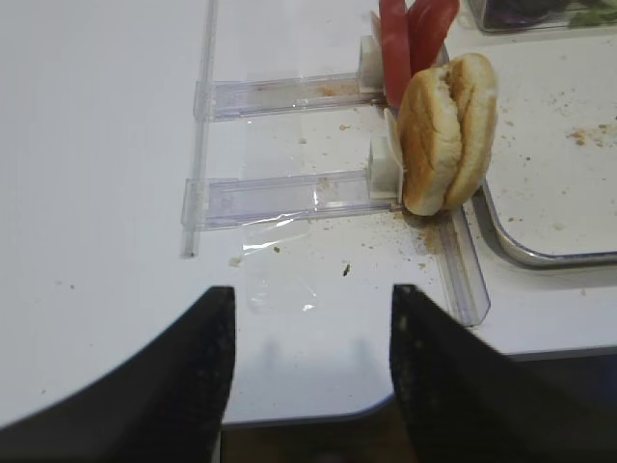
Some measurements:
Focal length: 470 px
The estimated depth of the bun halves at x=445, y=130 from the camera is 250 mm.
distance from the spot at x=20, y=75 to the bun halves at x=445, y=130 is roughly 381 mm
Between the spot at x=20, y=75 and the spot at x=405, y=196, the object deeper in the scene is the spot at x=20, y=75.
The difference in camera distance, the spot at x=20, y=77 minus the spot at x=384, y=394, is 166 mm.
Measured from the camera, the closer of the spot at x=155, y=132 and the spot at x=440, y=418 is the spot at x=440, y=418.
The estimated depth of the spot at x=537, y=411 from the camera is 63 mm.
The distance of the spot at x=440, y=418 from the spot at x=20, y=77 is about 467 mm.
